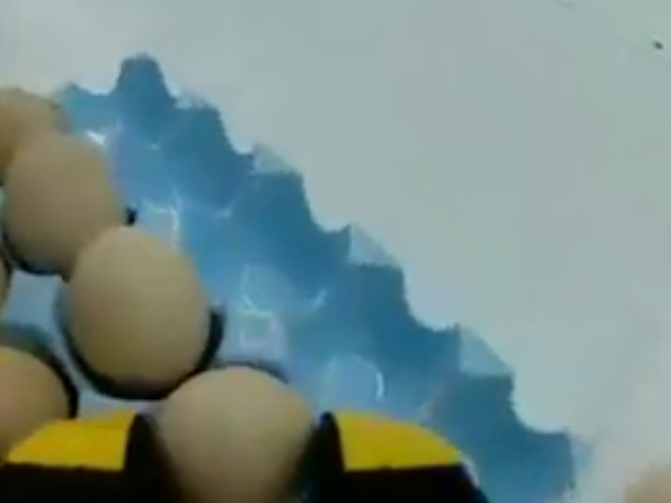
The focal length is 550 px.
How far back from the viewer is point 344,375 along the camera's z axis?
15.5cm

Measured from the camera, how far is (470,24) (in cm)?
32.5

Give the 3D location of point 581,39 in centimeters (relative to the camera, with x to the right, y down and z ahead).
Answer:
(17.7, -13.6, 32.9)

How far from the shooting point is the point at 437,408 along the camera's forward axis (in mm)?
152

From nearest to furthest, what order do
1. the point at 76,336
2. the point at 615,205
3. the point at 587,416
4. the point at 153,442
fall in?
the point at 153,442 → the point at 76,336 → the point at 587,416 → the point at 615,205

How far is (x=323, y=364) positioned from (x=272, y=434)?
0.051 metres

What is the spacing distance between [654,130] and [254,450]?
0.969 feet

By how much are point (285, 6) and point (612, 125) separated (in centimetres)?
21.7

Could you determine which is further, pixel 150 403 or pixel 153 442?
pixel 150 403

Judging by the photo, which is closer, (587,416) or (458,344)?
(458,344)

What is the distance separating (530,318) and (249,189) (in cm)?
12.1

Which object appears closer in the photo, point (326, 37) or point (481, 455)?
point (481, 455)

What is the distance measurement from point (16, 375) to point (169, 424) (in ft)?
0.149

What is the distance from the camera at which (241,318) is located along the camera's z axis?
14.8 centimetres

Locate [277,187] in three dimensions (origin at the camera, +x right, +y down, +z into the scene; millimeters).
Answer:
(-20, -22, 183)

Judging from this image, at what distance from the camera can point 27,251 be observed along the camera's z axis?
0.482 ft

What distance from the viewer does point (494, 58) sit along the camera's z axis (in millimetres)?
305

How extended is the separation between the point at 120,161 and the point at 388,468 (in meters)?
0.144

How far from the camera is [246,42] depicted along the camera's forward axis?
295 mm

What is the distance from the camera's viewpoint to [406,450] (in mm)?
101

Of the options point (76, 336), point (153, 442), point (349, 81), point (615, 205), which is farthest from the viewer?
point (349, 81)

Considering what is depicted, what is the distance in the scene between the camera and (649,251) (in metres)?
0.231

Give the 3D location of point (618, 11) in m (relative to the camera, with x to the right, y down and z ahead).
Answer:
(0.235, -0.176, 0.362)
